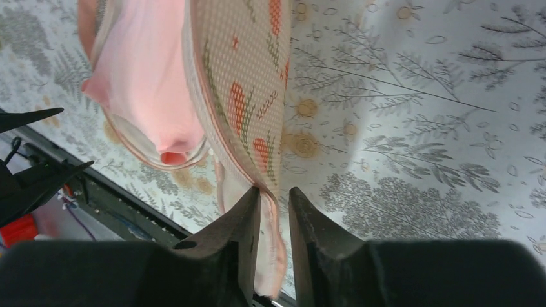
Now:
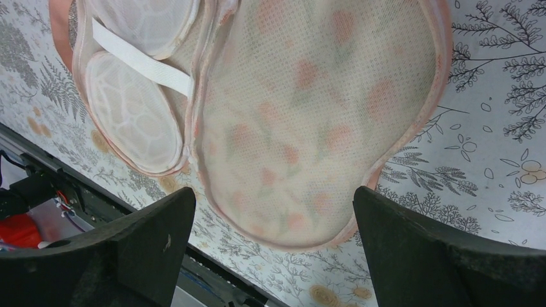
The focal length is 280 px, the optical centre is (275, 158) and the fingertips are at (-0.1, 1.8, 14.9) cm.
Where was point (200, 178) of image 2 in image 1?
[217, 172]
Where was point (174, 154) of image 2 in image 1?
[193, 146]
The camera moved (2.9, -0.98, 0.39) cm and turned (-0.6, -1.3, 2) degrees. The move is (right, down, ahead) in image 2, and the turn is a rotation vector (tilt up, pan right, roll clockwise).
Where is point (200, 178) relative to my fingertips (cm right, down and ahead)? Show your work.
In image 1: (217, 172)
Lens distortion: small
Without the rotation = (217, 172) rotated by (0.6, 1.3, -2) degrees = (224, 171)
Parallax in x = 224 - 200 = 24 px
Pixels from centre = 224 - 275 = -51 px
Depth = (focal length × move right - pixels from centre × move ahead) / parallax = (280 × 2.9 - (-51) × 0.39) / 24 = (812 - (-19.89)) / 24 = 831.89 / 24 = 34.7 cm
Right of the camera ≈ -9.4 cm
Down from the camera ≈ 2.6 cm
Offset = (right, down, depth) - fingertips = (-9.4, 2.6, 34.7) - (-0.1, 1.8, 14.9) = (-9.3, 0.8, 19.8) cm
Would closing now pinch that exact spot? no
